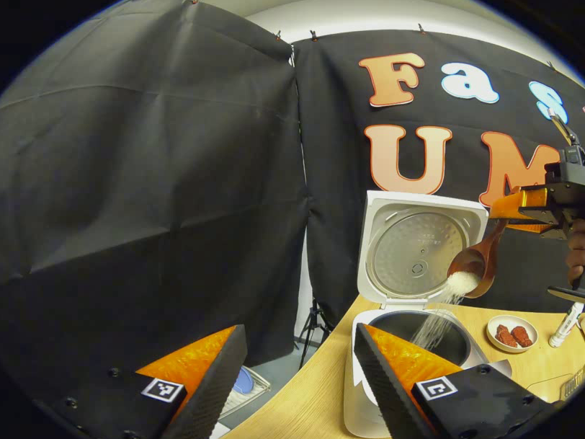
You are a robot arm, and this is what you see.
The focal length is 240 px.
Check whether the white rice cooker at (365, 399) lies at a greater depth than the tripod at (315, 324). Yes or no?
no
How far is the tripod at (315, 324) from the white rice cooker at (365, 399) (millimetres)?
1102
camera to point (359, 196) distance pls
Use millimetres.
954
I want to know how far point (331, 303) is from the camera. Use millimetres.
1113
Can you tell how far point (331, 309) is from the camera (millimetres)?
1124
